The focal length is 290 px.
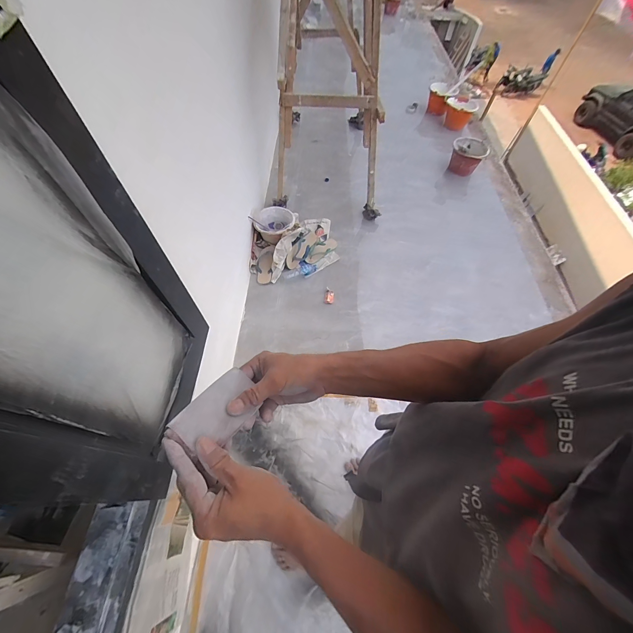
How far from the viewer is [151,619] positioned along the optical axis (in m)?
0.78

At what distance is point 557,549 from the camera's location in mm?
163

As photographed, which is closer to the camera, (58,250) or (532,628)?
(532,628)

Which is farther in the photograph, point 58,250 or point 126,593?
point 126,593

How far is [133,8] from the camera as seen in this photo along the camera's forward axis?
1.30 meters

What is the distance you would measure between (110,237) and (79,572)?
0.82 m

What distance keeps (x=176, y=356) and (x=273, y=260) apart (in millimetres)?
952

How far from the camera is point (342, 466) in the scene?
1.26m

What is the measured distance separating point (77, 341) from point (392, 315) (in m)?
1.45

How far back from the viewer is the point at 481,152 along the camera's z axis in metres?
2.25

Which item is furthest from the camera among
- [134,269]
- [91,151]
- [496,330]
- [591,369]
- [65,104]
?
[496,330]

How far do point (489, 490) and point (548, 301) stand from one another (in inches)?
77.61

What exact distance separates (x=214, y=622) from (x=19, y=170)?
1.42 meters

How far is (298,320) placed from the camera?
1599mm

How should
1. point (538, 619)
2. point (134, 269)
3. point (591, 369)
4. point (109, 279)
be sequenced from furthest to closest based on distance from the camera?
point (134, 269), point (109, 279), point (591, 369), point (538, 619)

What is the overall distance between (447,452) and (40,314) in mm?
589

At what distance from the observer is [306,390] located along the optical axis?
352 millimetres

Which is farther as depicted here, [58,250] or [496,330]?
[496,330]

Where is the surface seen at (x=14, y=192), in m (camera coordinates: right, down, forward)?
(-0.397, -0.163, 0.380)

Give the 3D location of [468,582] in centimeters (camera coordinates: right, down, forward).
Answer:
(13.5, 23.6, 25.5)

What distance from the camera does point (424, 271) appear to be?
184.7 cm

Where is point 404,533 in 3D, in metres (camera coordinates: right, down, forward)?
(0.107, 0.263, 0.350)

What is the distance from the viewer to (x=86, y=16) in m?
1.32
